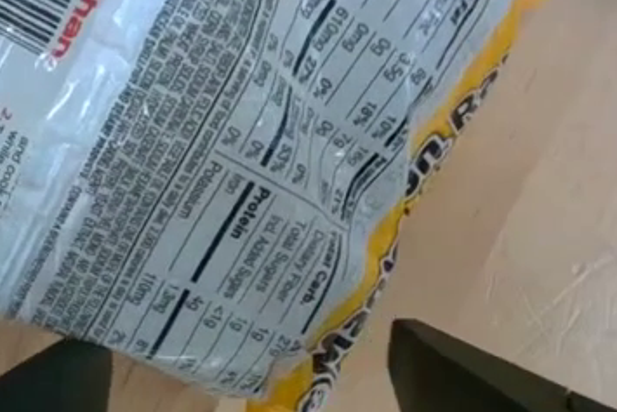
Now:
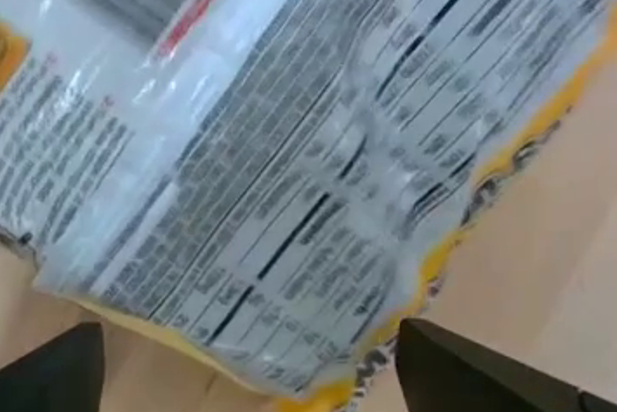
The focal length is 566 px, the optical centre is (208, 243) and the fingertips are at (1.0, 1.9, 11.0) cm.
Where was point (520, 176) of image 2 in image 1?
[462, 133]
